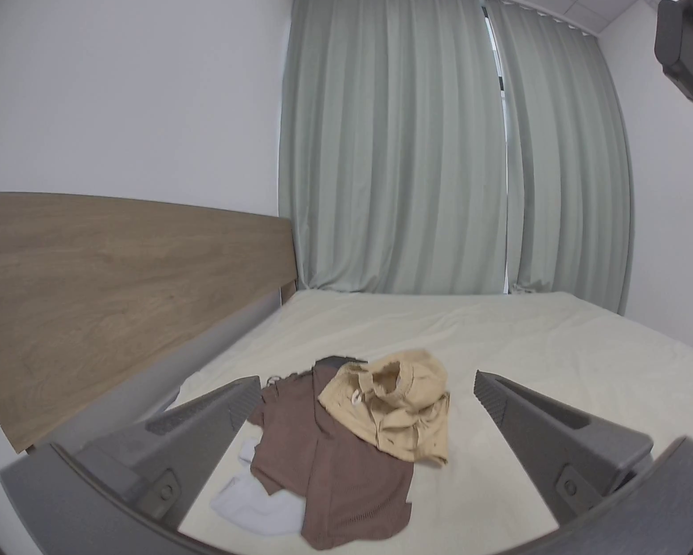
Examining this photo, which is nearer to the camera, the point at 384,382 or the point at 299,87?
the point at 384,382

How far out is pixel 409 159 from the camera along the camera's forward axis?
129.8cm

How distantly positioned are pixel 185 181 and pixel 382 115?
1.21 metres

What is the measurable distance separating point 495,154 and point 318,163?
1169mm

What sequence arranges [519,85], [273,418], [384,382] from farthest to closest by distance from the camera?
1. [519,85]
2. [384,382]
3. [273,418]

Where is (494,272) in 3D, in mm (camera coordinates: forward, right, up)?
(1372, 997, 26)

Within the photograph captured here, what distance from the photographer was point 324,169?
1351mm

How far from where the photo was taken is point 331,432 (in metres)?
0.35

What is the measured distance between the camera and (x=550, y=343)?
2.199 feet

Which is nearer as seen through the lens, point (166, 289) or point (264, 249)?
point (166, 289)

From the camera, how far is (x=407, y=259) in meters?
1.44

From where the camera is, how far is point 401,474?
31.4 centimetres

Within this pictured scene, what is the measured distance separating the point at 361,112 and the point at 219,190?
40.31 inches

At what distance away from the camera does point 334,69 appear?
3.911ft

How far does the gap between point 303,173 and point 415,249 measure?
872mm

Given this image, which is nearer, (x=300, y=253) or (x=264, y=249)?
(x=264, y=249)

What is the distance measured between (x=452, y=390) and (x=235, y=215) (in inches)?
37.37

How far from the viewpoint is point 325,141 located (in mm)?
1303

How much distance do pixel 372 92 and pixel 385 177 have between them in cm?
61.0

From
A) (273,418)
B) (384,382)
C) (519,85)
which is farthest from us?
(519,85)

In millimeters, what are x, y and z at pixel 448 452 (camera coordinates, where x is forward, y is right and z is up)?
(354, 187, -338)

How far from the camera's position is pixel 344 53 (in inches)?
46.02

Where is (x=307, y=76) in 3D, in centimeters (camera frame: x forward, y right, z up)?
(120.6, -28.9, 133.3)
